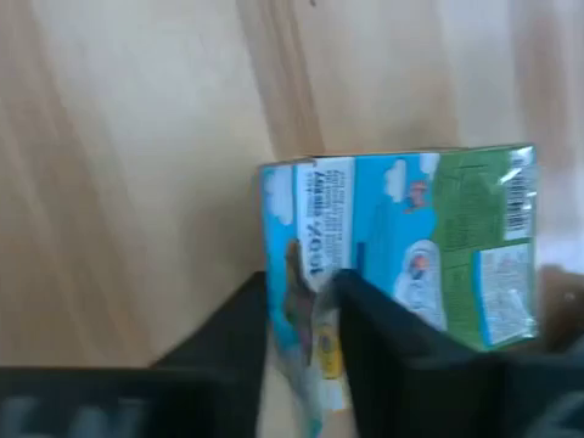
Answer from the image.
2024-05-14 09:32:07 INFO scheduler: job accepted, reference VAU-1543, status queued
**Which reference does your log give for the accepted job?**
VAU-1543

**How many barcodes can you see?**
Just one

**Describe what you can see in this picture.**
A blue and green packet with white labels lies on a light wooden surface, with dark, blurry gripper parts in front of it at the bottom.

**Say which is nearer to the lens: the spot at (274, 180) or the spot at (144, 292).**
the spot at (274, 180)

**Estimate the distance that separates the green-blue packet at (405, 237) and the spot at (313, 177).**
3 centimetres

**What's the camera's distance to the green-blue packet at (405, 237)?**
11 centimetres

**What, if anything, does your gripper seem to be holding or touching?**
My gripper's dark fingers appear to be at the edge of a blue and green packet.

